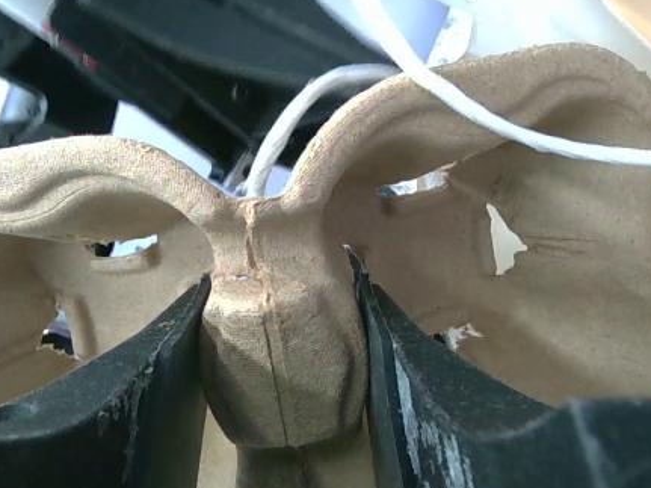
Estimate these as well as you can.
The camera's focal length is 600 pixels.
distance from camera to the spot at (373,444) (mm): 123
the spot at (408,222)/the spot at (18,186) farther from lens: spot at (408,222)
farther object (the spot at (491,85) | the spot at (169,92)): spot at (169,92)
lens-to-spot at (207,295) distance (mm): 130
